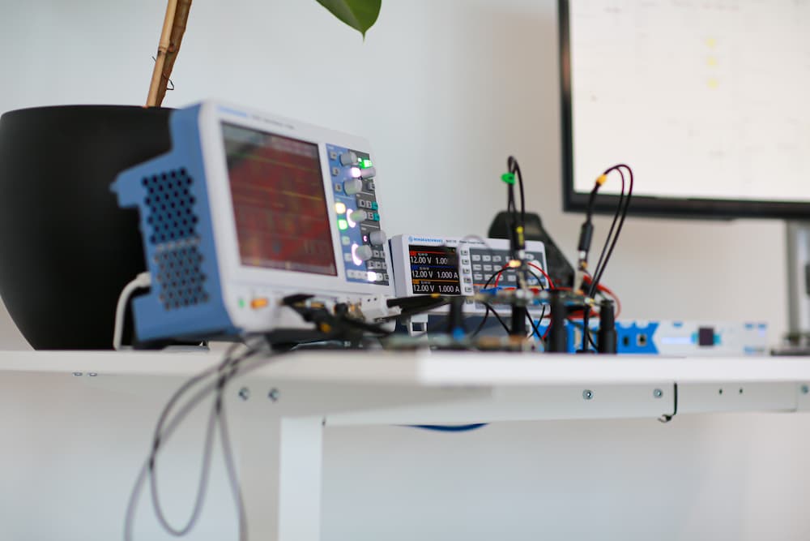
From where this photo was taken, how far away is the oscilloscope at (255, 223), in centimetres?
100.7 centimetres
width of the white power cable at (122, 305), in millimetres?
7 millimetres
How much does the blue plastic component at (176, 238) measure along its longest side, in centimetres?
18.0 centimetres
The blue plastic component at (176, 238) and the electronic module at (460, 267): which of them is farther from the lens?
the electronic module
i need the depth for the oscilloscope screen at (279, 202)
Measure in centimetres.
104.0 centimetres
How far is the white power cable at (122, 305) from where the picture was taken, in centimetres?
109.2 centimetres
